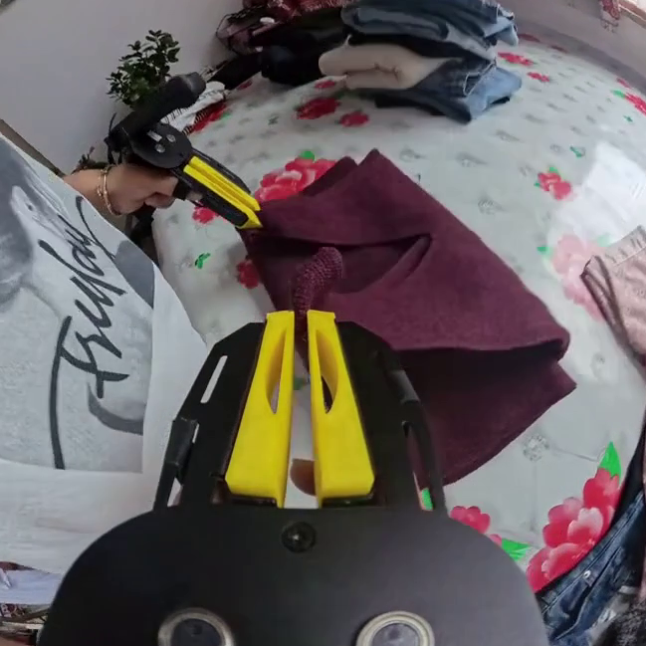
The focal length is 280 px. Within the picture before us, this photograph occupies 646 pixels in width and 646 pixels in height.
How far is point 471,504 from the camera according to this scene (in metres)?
0.25

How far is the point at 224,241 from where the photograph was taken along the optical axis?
506 millimetres

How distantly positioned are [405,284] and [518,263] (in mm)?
183

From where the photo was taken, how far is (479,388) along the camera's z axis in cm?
27.3

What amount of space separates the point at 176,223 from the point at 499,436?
0.72 m

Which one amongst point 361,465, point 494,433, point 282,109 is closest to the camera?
point 361,465

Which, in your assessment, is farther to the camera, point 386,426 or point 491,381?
point 491,381

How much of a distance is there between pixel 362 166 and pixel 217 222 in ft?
1.03

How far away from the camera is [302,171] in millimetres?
534

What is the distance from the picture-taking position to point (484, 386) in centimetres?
27.2

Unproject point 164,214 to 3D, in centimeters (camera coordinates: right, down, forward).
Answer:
(-40.8, -28.7, 62.1)

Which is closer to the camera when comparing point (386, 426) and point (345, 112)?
point (386, 426)

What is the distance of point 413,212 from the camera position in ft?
1.21

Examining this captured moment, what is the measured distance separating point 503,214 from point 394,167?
0.19 meters

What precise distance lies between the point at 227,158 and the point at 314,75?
461mm

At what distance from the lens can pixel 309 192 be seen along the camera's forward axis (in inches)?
17.99

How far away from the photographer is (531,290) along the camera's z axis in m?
0.32

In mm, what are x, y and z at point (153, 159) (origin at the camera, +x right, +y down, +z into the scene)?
(-175, -175, 230)

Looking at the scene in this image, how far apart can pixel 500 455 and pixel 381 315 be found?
0.695ft

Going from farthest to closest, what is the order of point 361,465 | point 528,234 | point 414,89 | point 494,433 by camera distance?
point 414,89
point 528,234
point 494,433
point 361,465

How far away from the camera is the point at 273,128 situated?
66.1 cm

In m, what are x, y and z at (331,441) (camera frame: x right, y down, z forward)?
(0.003, 0.031, 0.069)

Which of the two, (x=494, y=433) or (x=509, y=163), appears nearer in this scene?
(x=494, y=433)
